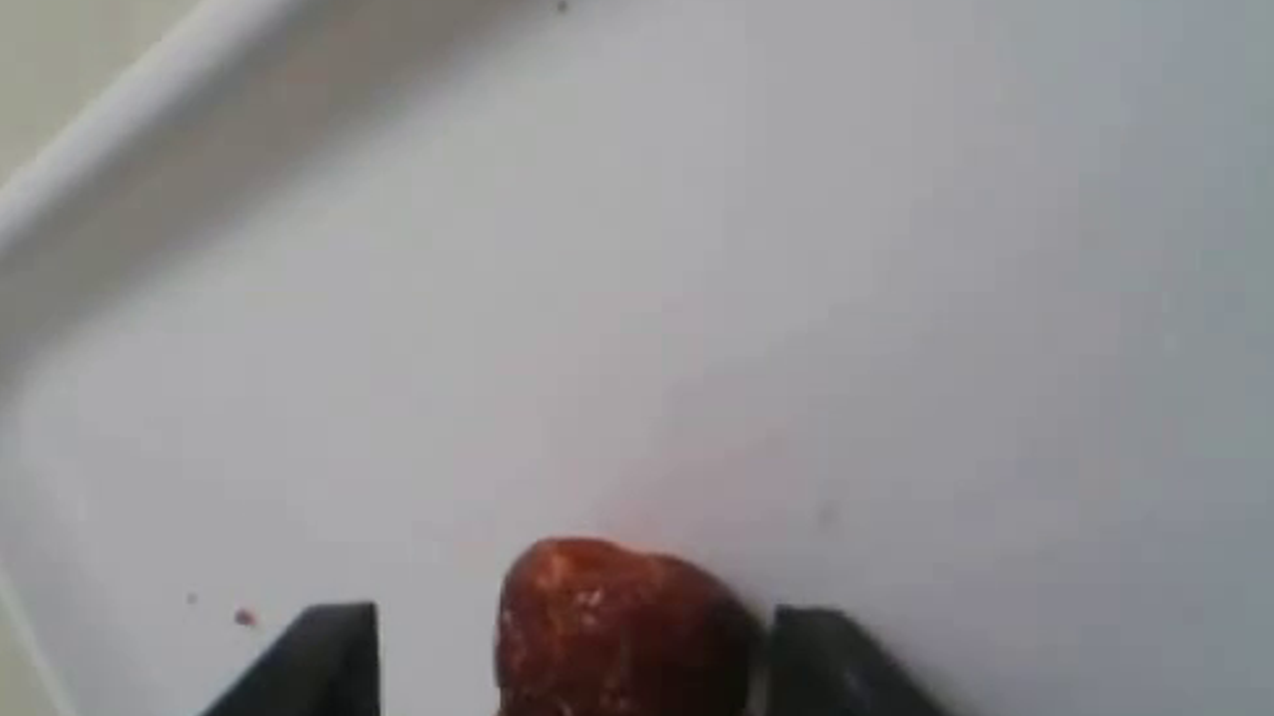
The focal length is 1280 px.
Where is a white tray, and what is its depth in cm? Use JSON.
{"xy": [858, 201], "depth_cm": 10.7}
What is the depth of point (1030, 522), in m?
0.109
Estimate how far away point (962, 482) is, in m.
0.111
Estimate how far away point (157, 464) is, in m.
0.187
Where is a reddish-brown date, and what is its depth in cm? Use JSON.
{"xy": [626, 649], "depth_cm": 11.6}
